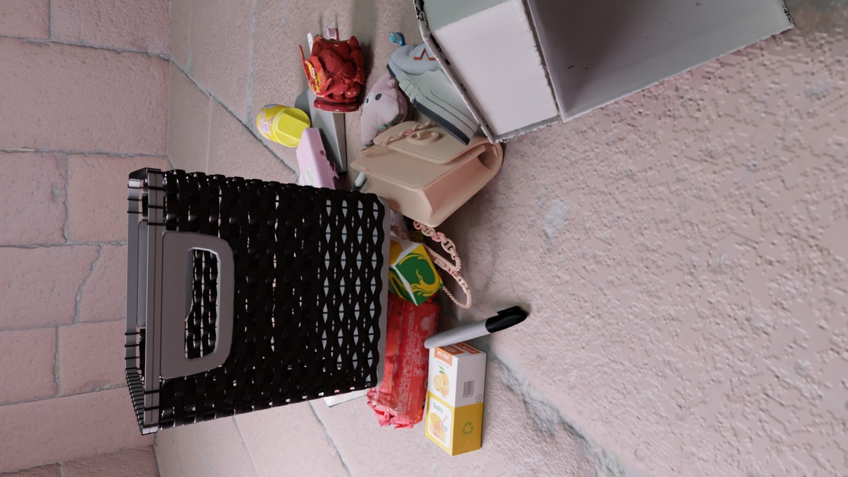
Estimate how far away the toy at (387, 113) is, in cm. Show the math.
Opposite edges: (389, 73), (365, 146)
True size ≈ 10.4 cm
Size in the image = √((389 - 365)² + (146 - 73)²) = 77 px
Focal length ≈ 610 px
Depth = focal length × true size / size in the image = 610 × 10.4 / 77 = 82.4 cm
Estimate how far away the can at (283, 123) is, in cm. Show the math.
Opposite edges: (255, 125), (310, 125)
True size ≈ 9.7 cm
Size in the image = 310 - 255 = 55 px
Depth = focal length × true size / size in the image = 610 × 9.7 / 55 = 107.6 cm
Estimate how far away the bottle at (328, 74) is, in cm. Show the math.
Opposite edges: (332, 39), (332, 112)
True size ≈ 11.0 cm
Size in the image = 112 - 39 = 73 px
Depth = focal length × true size / size in the image = 610 × 11.0 / 73 = 91.9 cm
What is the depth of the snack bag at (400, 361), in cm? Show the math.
Opposite edges: (410, 302), (390, 425)
True size ≈ 15.4 cm
Size in the image = √((410 - 390)² + (425 - 302)²) = 125 px
Depth = focal length × true size / size in the image = 610 × 15.4 / 125 = 75.2 cm
